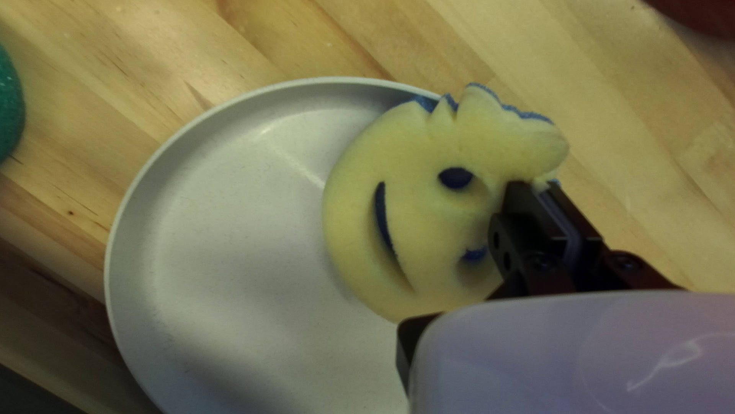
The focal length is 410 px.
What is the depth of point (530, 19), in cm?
19.1
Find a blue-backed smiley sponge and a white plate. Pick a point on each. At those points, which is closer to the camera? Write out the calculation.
Blue-backed smiley sponge: pixel (429, 207), depth ≈ 16.0 cm
White plate: pixel (230, 253), depth ≈ 23.0 cm
Compare the depths: 16.0 < 23.0
Closer: blue-backed smiley sponge
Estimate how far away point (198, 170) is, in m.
0.21
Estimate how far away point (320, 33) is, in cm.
19.3
